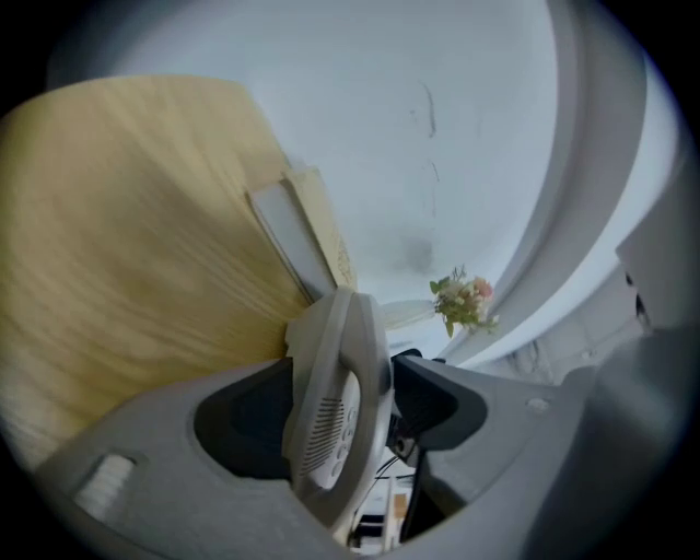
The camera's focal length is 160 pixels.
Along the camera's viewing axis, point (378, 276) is 490 mm out.
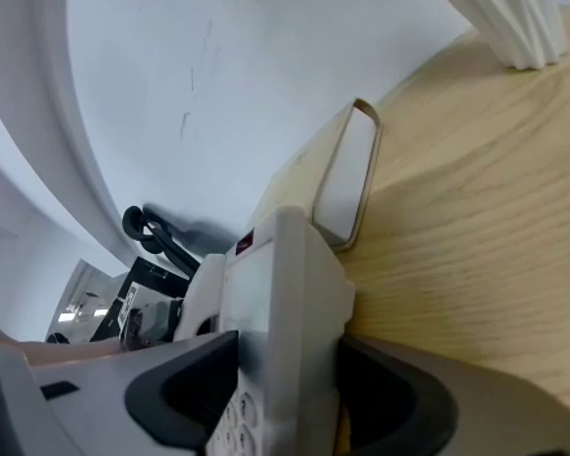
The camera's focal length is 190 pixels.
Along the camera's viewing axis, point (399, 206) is 124 mm out.
